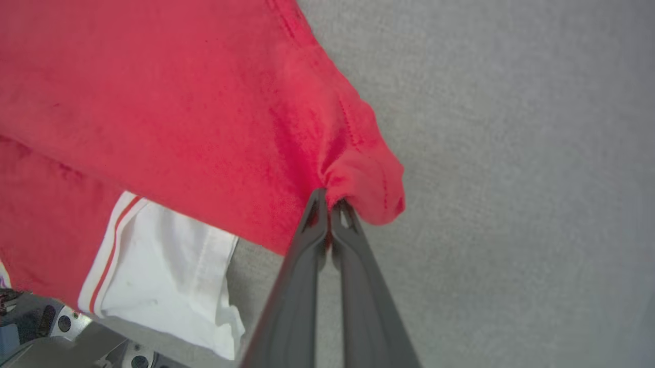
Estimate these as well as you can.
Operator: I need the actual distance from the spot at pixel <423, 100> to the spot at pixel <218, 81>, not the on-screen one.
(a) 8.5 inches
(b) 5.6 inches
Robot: (b) 5.6 inches
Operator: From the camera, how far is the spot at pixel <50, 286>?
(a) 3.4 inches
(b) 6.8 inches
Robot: (b) 6.8 inches
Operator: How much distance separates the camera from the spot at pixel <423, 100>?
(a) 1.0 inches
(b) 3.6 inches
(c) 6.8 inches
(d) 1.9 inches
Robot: (c) 6.8 inches
